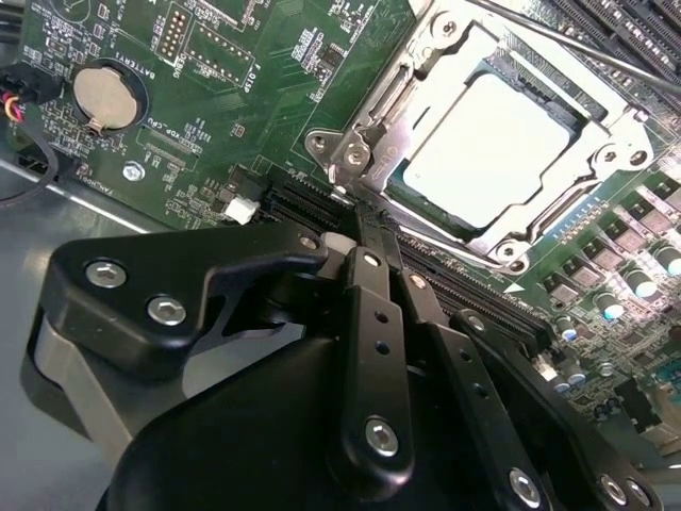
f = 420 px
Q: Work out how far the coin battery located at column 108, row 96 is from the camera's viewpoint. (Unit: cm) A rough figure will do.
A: 13 centimetres
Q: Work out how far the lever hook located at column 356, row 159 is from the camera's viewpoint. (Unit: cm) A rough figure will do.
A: 14 centimetres
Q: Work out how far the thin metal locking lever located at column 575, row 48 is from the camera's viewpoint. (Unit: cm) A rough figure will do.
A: 12 centimetres
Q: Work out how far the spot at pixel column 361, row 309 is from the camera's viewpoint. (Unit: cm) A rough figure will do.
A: 9 centimetres
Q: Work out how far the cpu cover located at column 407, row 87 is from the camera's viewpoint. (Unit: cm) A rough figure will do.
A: 13 centimetres
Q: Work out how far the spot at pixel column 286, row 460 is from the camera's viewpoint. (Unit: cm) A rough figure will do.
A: 6 centimetres
